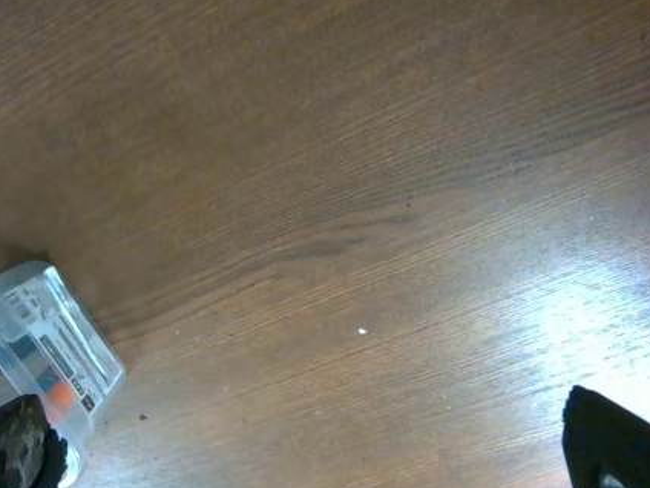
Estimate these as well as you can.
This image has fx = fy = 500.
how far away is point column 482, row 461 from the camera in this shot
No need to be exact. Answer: about 0.38 m
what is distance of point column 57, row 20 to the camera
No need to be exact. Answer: about 0.29 m
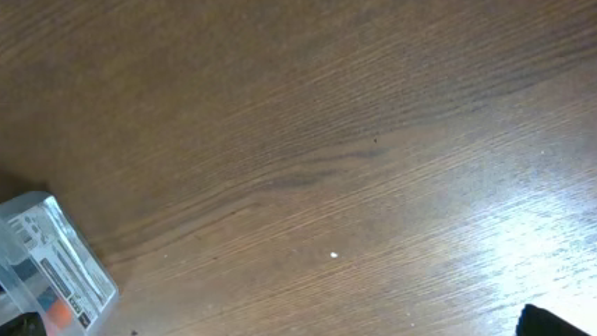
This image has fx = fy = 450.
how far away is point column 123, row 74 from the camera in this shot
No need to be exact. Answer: about 0.31 m
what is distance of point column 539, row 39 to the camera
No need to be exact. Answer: about 0.30 m
